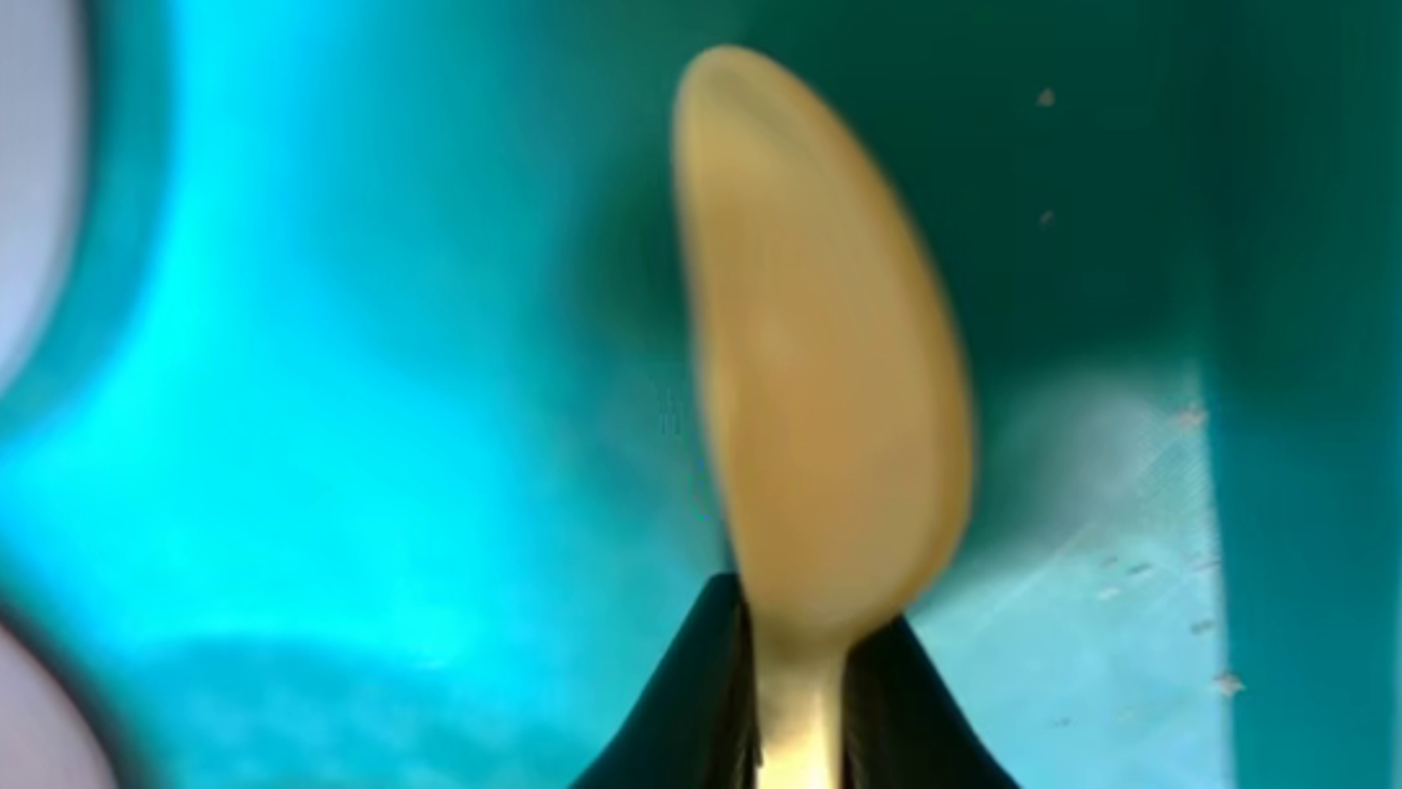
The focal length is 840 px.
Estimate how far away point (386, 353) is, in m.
0.099
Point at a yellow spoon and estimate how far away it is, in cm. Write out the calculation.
Pixel: (834, 384)
Opposite edges: (704, 428), (965, 388)
Apparent size = √((965 - 704)² + (428 - 388)²) = 264 px
True size ≈ 2.8 cm
Distance from the camera = focal length · true size / apparent size = 840 · 2.8 / 264 = 8.9 cm
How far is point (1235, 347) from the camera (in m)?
0.077
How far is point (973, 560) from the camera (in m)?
0.093
